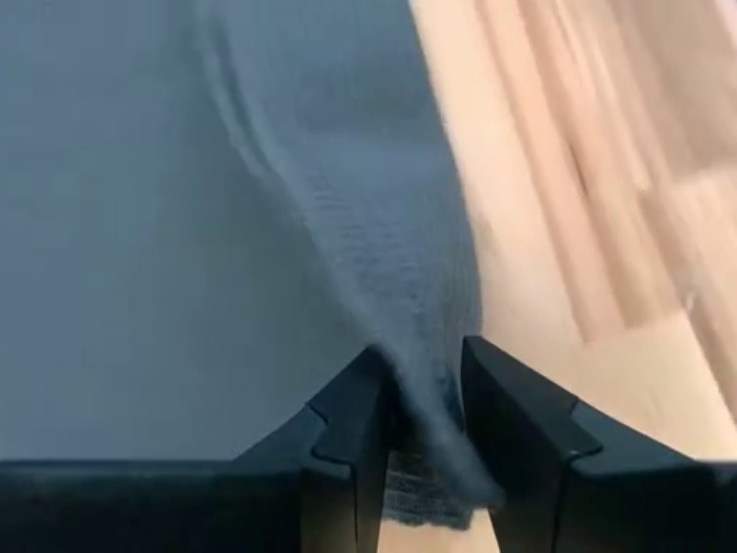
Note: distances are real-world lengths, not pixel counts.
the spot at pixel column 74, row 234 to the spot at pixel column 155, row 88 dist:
5.7 centimetres
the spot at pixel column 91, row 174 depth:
17.2 centimetres
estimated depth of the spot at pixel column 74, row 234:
16.9 centimetres
